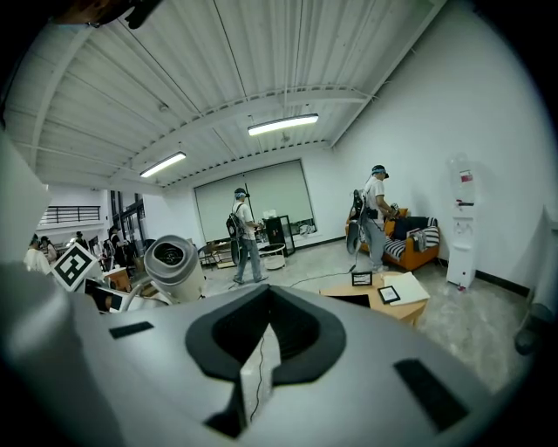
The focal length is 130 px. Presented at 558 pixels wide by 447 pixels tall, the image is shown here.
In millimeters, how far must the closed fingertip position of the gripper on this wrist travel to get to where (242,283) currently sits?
2468

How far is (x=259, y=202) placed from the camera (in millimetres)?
3711

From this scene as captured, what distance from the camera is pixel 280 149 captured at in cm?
343.0

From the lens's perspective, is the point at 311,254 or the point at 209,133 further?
the point at 311,254

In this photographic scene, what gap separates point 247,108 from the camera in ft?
5.126

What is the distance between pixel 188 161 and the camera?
2.687 metres

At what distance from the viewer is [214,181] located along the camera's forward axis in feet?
12.291

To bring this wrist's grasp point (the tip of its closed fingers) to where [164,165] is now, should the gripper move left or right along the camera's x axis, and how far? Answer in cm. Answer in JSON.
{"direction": "left", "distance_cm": 202.9}

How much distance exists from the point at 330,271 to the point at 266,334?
4.577 feet

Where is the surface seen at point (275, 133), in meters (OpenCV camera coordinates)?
(0.074, -1.956, 2.574)

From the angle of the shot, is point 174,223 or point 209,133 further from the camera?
point 174,223

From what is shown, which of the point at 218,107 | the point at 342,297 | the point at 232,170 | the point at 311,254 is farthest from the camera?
the point at 232,170

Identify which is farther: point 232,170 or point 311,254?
point 232,170

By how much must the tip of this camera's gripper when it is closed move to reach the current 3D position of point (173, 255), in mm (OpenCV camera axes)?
(-121, -10, 39)

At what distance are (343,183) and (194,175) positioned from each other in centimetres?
437.3

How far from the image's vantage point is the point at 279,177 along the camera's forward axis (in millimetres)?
3648

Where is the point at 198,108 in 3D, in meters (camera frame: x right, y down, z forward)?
(-1.077, -1.648, 1.404)

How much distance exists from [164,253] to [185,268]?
0.038 meters

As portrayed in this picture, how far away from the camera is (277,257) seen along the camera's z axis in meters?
2.750

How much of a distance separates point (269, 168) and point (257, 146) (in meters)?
0.783

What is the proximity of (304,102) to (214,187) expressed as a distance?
128.28 inches

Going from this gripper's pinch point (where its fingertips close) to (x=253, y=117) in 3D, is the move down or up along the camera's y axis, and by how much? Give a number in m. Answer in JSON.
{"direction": "up", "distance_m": 1.858}

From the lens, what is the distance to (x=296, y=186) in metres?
3.638

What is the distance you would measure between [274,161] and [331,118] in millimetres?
1806

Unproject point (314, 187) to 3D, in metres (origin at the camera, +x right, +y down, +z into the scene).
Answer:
(1.149, -0.962, 3.471)

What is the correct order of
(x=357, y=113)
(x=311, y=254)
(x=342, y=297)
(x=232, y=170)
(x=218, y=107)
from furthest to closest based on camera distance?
(x=232, y=170)
(x=311, y=254)
(x=357, y=113)
(x=218, y=107)
(x=342, y=297)

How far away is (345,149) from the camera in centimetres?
279.9
